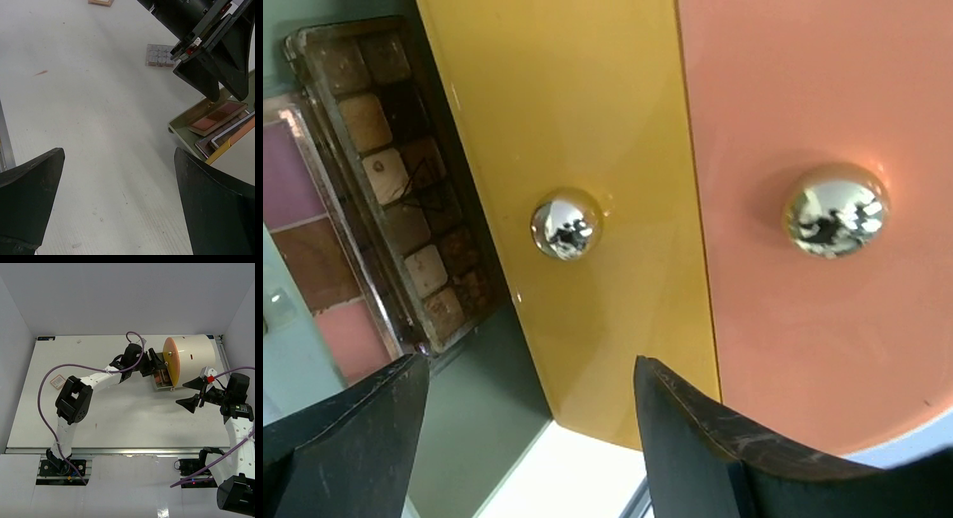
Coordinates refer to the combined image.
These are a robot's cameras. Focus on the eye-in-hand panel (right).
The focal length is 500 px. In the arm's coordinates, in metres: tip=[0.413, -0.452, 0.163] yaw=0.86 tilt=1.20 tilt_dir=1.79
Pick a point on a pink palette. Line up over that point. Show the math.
Pink palette: at (307, 242)
Going straight down, the gripper lands at: (367, 349)
Error right in the image ≈ -0.023 m
Error up in the image ≈ 0.039 m
Image right, in the arm's axes = (cos(yaw), sin(yaw)) = (cos(0.86), sin(0.86)) = (0.652, 0.758)
Image up, in the arm's axes = (-sin(yaw), cos(yaw)) = (-0.758, 0.652)
Move = error right × image right + error up × image up = -0.023 × (0.652, 0.758) + 0.039 × (-0.758, 0.652) = (-0.045, 0.008) m
New position = tip + move = (0.413, -0.452) + (-0.045, 0.008) = (0.368, -0.444) m
Length of the move = √((-0.045)² + 0.008²) = 0.046 m
Already lined up (within 0.02 m)? 0.046 ≥ 0.02, so no
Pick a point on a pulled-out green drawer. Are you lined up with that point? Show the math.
Pulled-out green drawer: at (468, 420)
Going straight down, the gripper lands at: (367, 349)
Error right in the image ≈ 0.044 m
Error up in the image ≈ -0.035 m
Image right, in the arm's axes = (cos(yaw), sin(yaw)) = (cos(0.86), sin(0.86)) = (0.652, 0.758)
Image up, in the arm's axes = (-sin(yaw), cos(yaw)) = (-0.758, 0.652)
Move = error right × image right + error up × image up = 0.044 × (0.652, 0.758) + (-0.035) × (-0.758, 0.652) = (0.055, 0.011) m
New position = tip + move = (0.413, -0.452) + (0.055, 0.011) = (0.468, -0.441) m
Length of the move = √(0.055² + 0.011²) = 0.056 m
Lined up (within 0.02 m)? 0.056 ≥ 0.02, so no
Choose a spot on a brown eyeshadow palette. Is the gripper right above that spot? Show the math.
Brown eyeshadow palette: at (403, 177)
Going straight down, the gripper lands at: (367, 349)
Error right in the image ≈ 0.016 m
Error up in the image ≈ 0.069 m
Image right, in the arm's axes = (cos(yaw), sin(yaw)) = (cos(0.86), sin(0.86)) = (0.652, 0.758)
Image up, in the arm's axes = (-sin(yaw), cos(yaw)) = (-0.758, 0.652)
Move = error right × image right + error up × image up = 0.016 × (0.652, 0.758) + 0.069 × (-0.758, 0.652) = (-0.042, 0.057) m
New position = tip + move = (0.413, -0.452) + (-0.042, 0.057) = (0.371, -0.395) m
Length of the move = √((-0.042)² + 0.057²) = 0.071 m
Lined up (within 0.02 m)? 0.071 ≥ 0.02, so no
